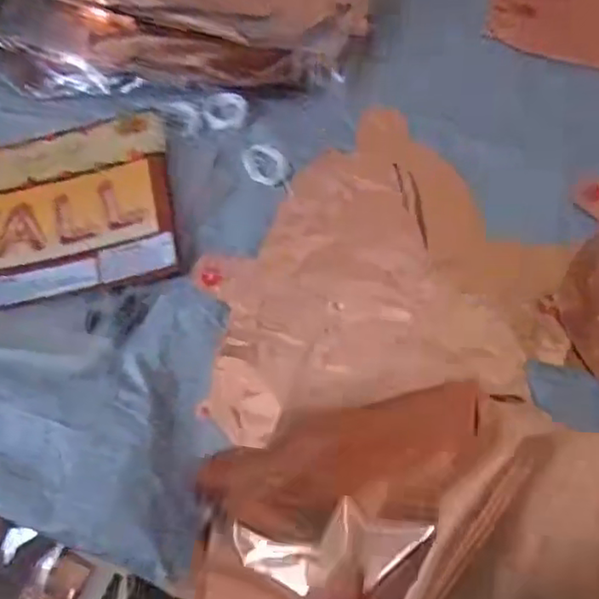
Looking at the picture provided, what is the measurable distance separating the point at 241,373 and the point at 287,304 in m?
0.061

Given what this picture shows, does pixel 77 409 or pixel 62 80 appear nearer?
pixel 77 409

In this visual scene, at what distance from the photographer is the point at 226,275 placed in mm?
477

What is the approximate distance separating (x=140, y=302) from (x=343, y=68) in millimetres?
271

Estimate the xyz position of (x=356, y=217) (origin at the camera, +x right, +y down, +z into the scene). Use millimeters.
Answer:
(44, -63, 488)

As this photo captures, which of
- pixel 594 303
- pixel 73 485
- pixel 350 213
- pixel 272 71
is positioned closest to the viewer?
pixel 73 485

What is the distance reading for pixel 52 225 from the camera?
0.503m

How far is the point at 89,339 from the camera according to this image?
459mm

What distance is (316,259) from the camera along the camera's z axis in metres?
0.477

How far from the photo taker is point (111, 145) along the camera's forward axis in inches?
21.15

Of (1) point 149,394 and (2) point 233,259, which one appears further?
(2) point 233,259

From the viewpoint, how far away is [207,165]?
522 millimetres

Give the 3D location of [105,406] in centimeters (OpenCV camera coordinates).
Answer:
(-13.1, 7.2, 42.8)

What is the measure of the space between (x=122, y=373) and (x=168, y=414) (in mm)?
47

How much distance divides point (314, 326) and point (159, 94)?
0.274 meters

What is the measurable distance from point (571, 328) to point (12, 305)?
39.9 cm

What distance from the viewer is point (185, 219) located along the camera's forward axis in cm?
49.7

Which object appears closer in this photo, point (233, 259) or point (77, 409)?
point (77, 409)

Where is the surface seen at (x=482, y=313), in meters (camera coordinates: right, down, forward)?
(0.128, 0.010, 0.443)

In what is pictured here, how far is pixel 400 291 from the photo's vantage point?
45.7cm

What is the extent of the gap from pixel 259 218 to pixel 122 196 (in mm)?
114

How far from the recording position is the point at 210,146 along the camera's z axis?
1.752 ft

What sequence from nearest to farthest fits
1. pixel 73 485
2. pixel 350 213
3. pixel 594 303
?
1. pixel 73 485
2. pixel 594 303
3. pixel 350 213
